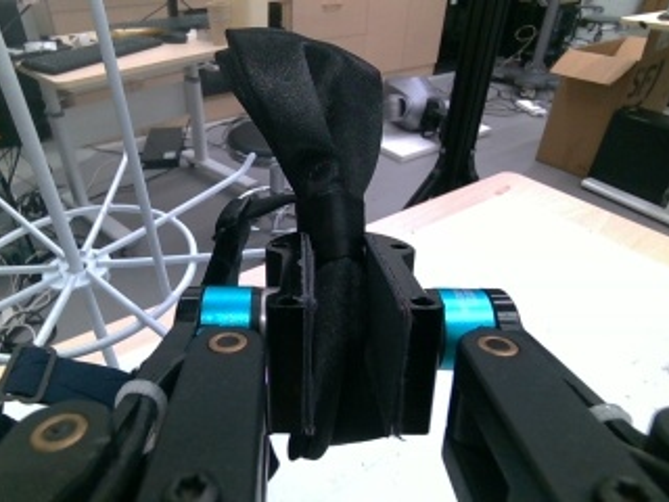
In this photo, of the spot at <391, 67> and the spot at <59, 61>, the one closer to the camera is the spot at <59, 61>.
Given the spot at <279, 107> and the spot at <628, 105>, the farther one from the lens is the spot at <628, 105>.
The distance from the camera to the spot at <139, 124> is 1.75 meters.
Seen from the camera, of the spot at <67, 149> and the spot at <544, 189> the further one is the spot at <67, 149>.
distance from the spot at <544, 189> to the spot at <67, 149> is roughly 1.53 meters
